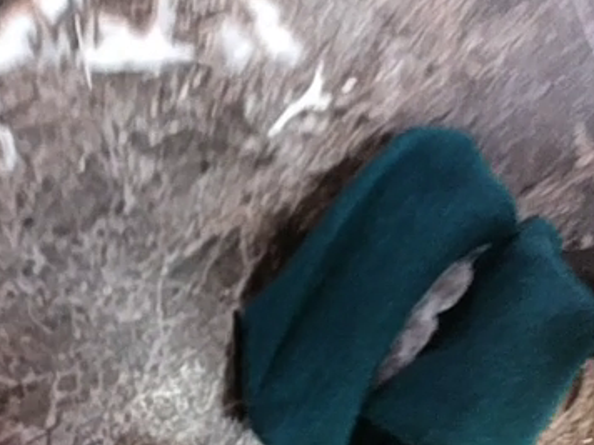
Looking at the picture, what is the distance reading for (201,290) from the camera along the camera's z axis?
0.100m

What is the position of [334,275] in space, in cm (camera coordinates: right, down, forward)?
(0.7, 1.0, 10.7)

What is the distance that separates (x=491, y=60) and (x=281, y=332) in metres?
0.093

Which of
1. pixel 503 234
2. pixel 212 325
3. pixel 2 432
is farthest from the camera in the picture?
pixel 503 234

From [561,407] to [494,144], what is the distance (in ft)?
0.298

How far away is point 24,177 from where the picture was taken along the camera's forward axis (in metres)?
0.083

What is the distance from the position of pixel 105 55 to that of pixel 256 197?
37 mm

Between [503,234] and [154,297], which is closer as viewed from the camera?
[154,297]

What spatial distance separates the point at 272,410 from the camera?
0.101 metres

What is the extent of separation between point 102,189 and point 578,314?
0.335 ft

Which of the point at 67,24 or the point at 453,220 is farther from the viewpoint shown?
the point at 453,220

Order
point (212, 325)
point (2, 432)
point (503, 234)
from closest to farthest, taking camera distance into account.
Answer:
point (2, 432) < point (212, 325) < point (503, 234)

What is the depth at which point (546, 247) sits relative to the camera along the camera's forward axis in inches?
4.97

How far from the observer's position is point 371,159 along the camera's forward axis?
11.9cm

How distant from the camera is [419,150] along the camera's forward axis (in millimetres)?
119

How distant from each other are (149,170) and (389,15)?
6.7 cm

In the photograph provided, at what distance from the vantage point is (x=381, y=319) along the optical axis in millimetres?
103

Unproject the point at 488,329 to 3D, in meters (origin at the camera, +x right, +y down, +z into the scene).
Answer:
(0.038, 0.021, 0.109)

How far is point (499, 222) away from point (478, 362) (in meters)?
0.035

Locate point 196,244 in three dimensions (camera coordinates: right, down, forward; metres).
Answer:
(-0.018, 0.004, 0.099)

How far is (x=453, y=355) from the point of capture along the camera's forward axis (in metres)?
0.106

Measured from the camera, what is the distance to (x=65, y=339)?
0.087 meters

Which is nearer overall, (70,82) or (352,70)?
(70,82)
